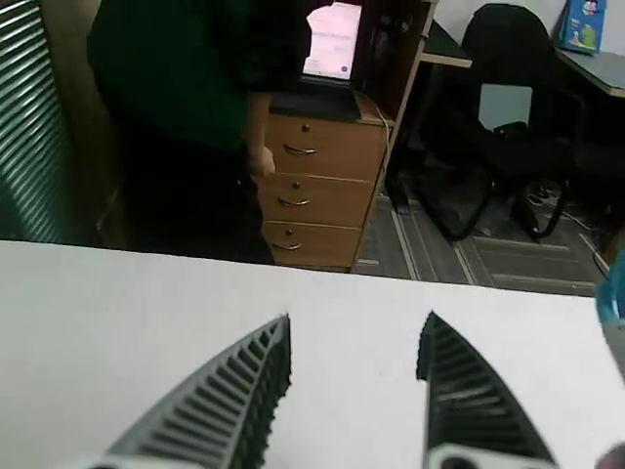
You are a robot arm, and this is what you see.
What depth would a depth sensor at the camera report for the office chair at x=508, y=117? 1599 millimeters.
What depth would a depth sensor at the camera report for point x=49, y=435? 364 millimeters.
What depth would a depth sensor at the camera report for point x=77, y=59? 905 millimeters.
What depth would a depth sensor at the camera report for point x=509, y=304? 577 millimeters.
What depth would a depth sensor at the camera report for point x=270, y=306? 506 millimeters.
